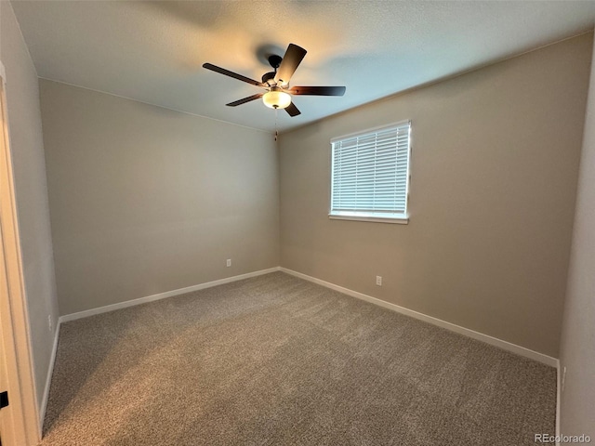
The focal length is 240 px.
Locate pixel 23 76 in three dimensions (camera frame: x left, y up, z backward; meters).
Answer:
(2.06, 1.10, -1.78)

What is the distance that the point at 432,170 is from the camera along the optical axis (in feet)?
8.15

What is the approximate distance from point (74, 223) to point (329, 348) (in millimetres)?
3028

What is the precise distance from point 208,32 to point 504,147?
8.40 ft

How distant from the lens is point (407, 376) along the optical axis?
1.79 m

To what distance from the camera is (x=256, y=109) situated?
3.13 metres

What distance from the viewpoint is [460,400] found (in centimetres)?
158

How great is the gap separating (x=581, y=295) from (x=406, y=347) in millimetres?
1351

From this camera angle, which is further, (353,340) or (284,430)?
(353,340)

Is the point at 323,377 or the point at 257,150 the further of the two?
the point at 257,150

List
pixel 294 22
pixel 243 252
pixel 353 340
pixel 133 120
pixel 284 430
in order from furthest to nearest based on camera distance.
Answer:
pixel 243 252 > pixel 133 120 > pixel 353 340 > pixel 294 22 > pixel 284 430

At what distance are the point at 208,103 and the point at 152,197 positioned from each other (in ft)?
4.66

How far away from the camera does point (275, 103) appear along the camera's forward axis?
196 cm

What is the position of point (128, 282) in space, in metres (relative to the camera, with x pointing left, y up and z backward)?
(2.15, -0.76, -3.01)

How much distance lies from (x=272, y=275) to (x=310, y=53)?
11.0ft

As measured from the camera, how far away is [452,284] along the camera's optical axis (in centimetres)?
241

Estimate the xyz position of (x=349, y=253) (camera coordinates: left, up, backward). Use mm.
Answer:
(-732, -428, -3352)

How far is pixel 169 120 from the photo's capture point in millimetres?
3178

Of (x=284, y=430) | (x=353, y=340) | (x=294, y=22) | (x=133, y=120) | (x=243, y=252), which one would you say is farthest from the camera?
(x=243, y=252)

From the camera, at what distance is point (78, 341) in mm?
2258

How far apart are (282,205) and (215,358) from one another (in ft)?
9.28

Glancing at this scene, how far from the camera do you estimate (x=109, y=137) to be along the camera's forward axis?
9.12 feet

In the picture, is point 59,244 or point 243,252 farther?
point 243,252
